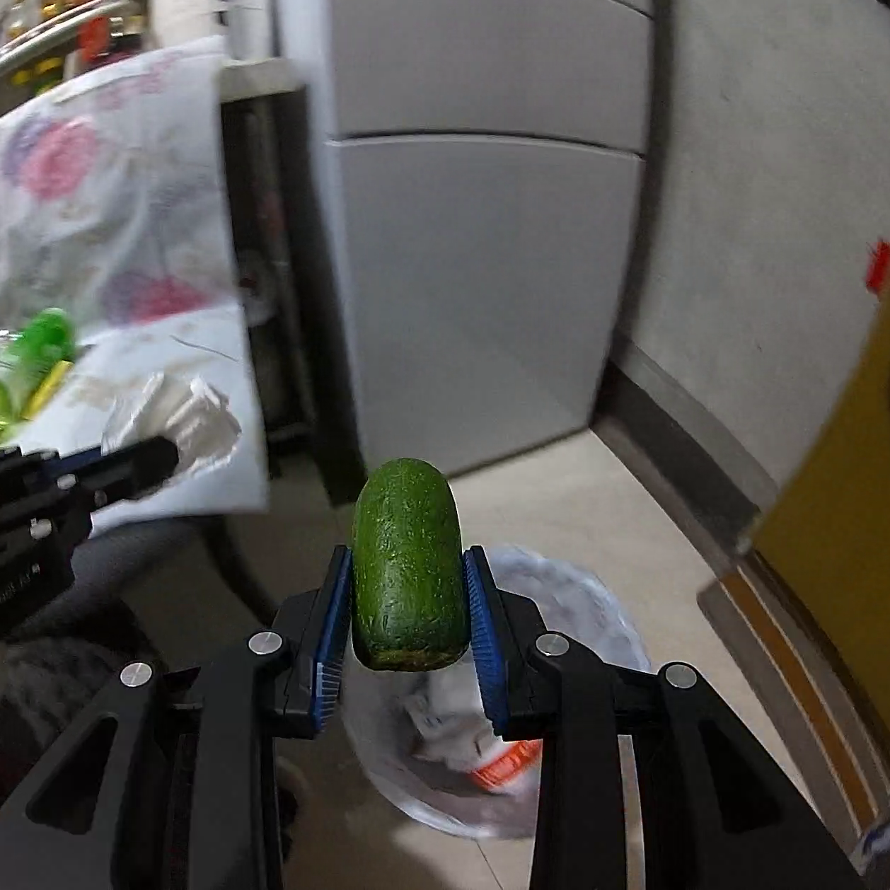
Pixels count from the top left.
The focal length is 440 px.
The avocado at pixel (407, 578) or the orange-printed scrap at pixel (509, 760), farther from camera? the orange-printed scrap
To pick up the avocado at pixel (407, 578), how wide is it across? about 1.1 inches
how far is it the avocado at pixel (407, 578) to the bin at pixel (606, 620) about 13.7 inches
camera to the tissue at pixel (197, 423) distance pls about 6.9 inches
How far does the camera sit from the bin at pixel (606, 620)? about 14.2 inches
